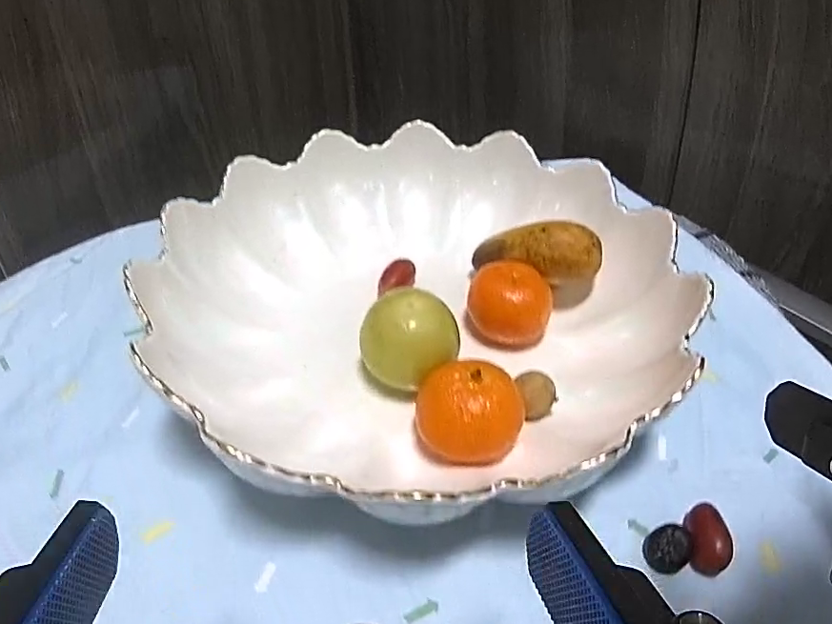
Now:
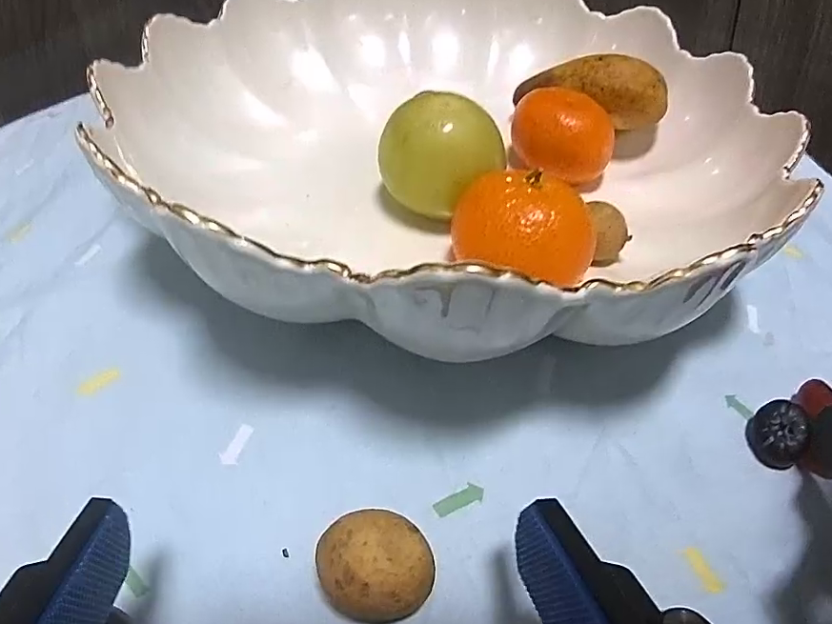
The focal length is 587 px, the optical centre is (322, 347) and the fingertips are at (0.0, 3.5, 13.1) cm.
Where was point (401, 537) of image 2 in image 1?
out of view
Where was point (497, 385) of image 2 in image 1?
[450, 526]
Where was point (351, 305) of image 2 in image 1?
[337, 495]
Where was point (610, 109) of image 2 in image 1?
[550, 275]
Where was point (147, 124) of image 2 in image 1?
[173, 309]
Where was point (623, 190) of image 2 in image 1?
[559, 343]
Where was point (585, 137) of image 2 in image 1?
[526, 310]
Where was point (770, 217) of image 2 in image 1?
[666, 386]
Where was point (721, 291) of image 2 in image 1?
[627, 445]
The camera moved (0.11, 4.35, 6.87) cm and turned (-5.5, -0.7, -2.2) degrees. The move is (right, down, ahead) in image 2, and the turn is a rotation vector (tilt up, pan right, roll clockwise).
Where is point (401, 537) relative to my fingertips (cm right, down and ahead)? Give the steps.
Same point in image 1: out of view, so can't triangulate
Depth: about 12.5 cm
Right of the camera: about 1.8 cm
Down from the camera: about 4.2 cm
From the fingertips = (right, down, depth) - fingertips = (1.8, 4.2, 12.5) - (0.0, 3.5, 13.1) = (1.8, 0.7, -0.6) cm
Between the fingers? yes
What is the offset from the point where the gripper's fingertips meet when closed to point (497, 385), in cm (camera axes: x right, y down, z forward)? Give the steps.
Same point in image 1: (450, 526)
Lens distortion: too large to triangulate
Depth: about 17.4 cm
Right of the camera: about 5.4 cm
Down from the camera: about 1.1 cm
From the fingertips = (right, down, depth) - fingertips = (5.4, 1.1, 17.4) - (0.0, 3.5, 13.1) = (5.4, -2.4, 4.3) cm
Between the fingers? no
